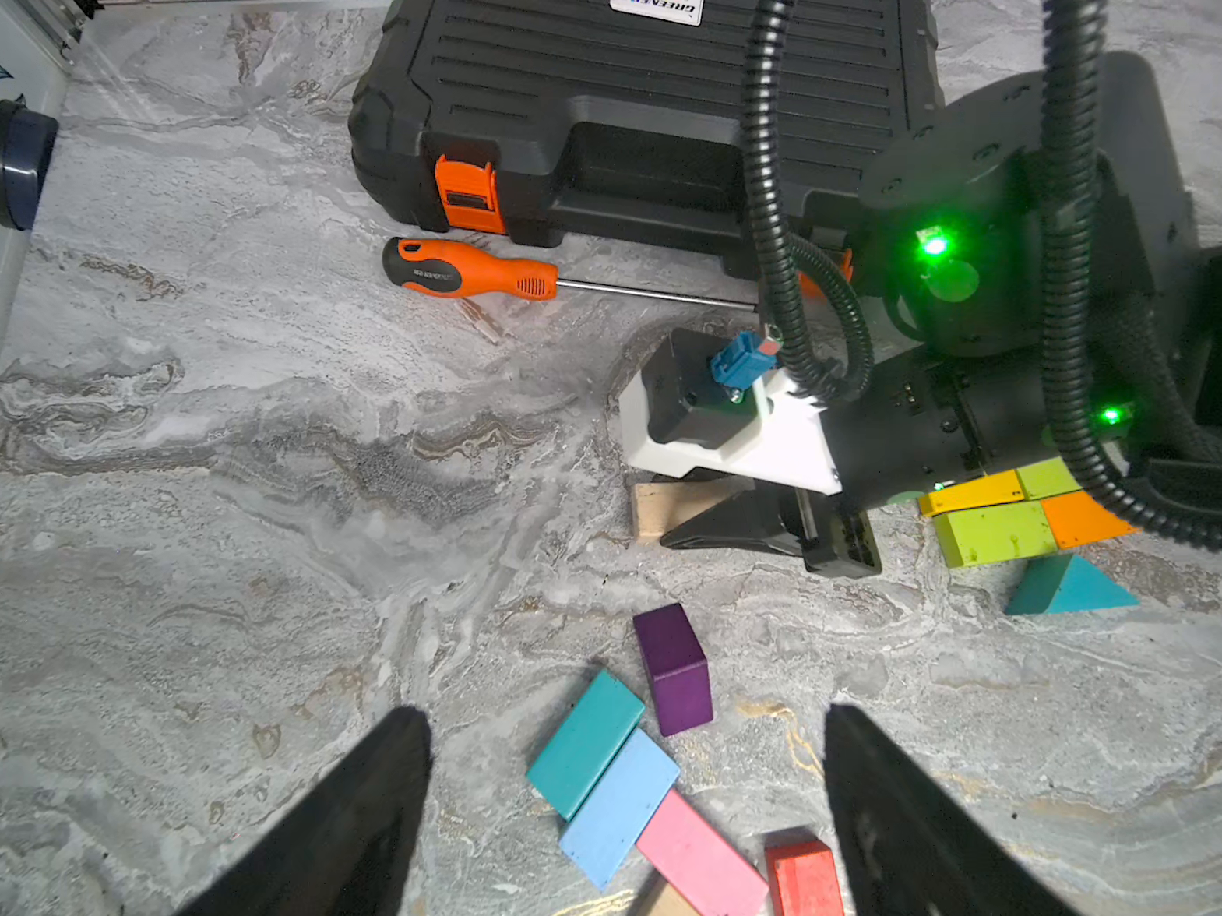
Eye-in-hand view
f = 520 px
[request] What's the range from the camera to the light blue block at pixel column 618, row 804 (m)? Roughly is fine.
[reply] 0.25 metres
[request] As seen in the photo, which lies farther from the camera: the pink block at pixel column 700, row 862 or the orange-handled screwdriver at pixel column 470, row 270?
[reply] the orange-handled screwdriver
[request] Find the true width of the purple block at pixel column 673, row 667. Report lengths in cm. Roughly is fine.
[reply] 3 centimetres
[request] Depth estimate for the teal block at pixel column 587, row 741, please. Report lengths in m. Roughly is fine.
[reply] 0.26 metres
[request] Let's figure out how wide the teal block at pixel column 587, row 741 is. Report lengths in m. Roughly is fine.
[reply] 0.03 metres
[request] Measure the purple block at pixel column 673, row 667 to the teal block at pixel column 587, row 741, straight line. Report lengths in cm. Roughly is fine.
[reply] 5 centimetres
